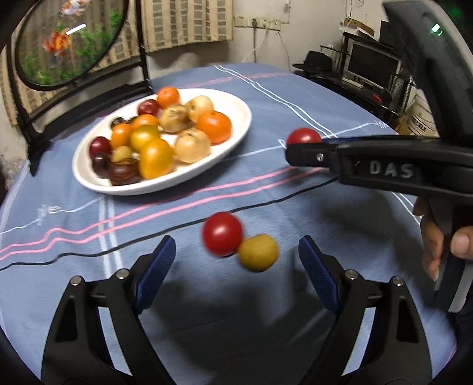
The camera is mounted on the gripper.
How broad is the yellow fruit?
A) 30 millimeters
B) 62 millimeters

A

